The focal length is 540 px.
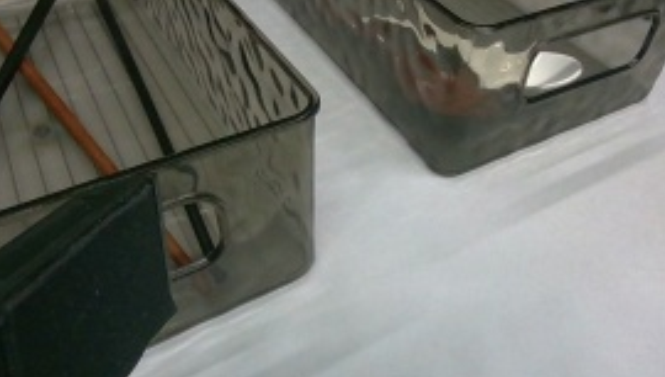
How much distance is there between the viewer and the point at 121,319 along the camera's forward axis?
0.249 feet

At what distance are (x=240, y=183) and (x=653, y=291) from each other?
0.537 feet

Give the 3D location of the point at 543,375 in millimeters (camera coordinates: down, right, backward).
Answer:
(64, 71, -177)

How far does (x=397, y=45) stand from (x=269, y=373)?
0.14 meters

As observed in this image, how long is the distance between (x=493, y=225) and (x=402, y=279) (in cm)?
4.9

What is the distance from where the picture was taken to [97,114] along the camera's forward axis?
26.6cm

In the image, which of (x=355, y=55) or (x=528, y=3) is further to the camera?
(x=528, y=3)

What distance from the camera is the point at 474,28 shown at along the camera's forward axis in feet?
0.61

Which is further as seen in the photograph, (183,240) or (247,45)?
(183,240)

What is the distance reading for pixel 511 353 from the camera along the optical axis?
18.2 cm

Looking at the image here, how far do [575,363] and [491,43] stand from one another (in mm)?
118

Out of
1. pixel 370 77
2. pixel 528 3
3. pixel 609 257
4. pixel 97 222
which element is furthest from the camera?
pixel 528 3

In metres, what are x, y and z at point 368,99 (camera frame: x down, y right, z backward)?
(-0.047, 0.019, -0.281)

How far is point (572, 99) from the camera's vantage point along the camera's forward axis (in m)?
0.25

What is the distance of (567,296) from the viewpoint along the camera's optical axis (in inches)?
7.80

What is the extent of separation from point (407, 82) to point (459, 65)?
4.0cm

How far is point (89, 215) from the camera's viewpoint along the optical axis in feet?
0.24

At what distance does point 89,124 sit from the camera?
0.26 metres

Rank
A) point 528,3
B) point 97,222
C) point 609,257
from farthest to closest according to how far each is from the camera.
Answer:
point 528,3 > point 609,257 > point 97,222

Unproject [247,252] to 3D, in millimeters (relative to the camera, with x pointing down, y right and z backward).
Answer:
(21, -27, -176)

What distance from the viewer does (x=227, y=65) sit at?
0.732 ft

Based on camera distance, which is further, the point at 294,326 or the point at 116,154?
the point at 116,154
